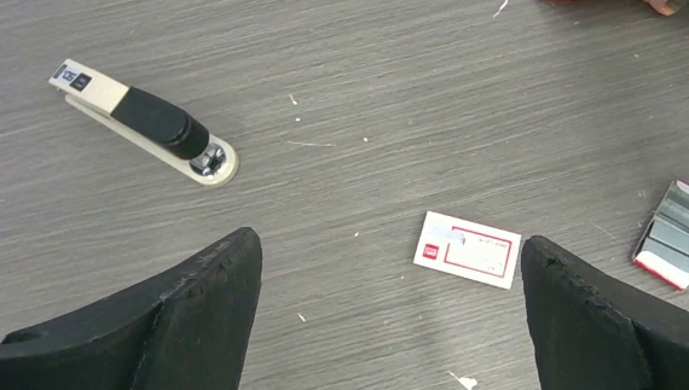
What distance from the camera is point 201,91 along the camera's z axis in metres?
0.425

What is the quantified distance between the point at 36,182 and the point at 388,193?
0.272 metres

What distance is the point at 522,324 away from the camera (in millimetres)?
350

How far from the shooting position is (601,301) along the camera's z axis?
0.289 ft

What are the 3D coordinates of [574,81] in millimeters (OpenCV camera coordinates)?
(179, -88, 388)

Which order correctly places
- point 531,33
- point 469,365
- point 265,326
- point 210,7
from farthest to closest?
point 210,7, point 531,33, point 265,326, point 469,365

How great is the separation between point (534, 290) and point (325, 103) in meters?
0.304

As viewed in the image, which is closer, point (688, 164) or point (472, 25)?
point (688, 164)

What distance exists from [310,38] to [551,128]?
0.205 metres

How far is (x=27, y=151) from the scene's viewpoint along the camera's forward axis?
0.432 metres

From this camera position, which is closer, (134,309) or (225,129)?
(134,309)

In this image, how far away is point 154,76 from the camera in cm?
43.4

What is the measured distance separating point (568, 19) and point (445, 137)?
14.3cm

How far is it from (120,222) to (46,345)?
1.181 ft

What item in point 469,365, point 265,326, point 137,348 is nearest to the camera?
point 137,348

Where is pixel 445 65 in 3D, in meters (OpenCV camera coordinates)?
(0.080, -0.102, 0.405)

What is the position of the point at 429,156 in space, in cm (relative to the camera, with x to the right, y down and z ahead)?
(6.5, -2.9, 38.8)

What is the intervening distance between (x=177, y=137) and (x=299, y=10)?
16.2cm

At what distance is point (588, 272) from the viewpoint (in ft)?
0.343

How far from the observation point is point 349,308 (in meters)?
0.369

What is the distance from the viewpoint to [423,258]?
35.7 centimetres

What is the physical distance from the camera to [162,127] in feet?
1.131
